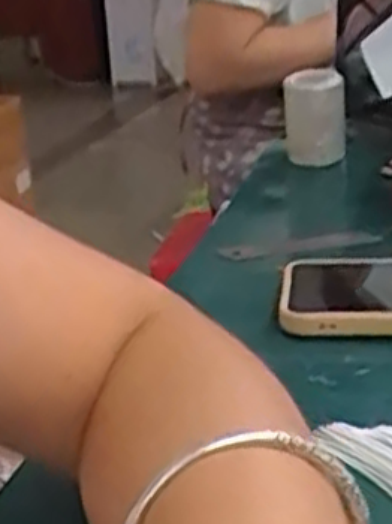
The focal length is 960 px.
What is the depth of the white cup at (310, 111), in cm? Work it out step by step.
Opposite edges: (313, 68), (316, 167)
Real size ≈ 7.5 cm
Apparent size = √((316 - 313)² + (167 - 68)²) = 99 px
Depth = focal length × real size / apparent size = 960 × 7.5 / 99 = 72.7 cm
